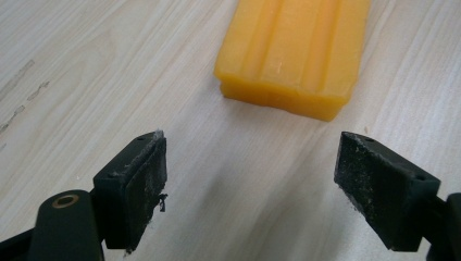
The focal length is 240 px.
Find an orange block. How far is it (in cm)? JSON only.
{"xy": [288, 60], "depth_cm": 12.0}
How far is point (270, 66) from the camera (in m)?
0.120
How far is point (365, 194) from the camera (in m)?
0.081
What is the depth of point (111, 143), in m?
0.149
